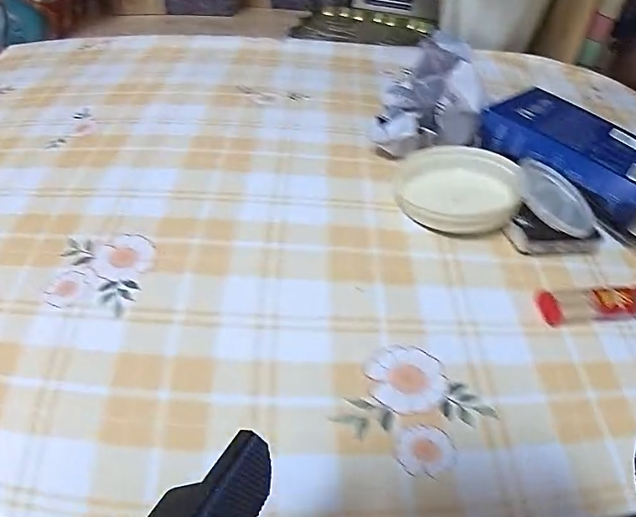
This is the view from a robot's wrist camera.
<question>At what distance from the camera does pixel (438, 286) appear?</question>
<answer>290 mm</answer>
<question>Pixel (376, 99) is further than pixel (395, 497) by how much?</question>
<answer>284 mm</answer>
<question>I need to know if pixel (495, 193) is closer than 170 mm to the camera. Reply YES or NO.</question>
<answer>NO</answer>
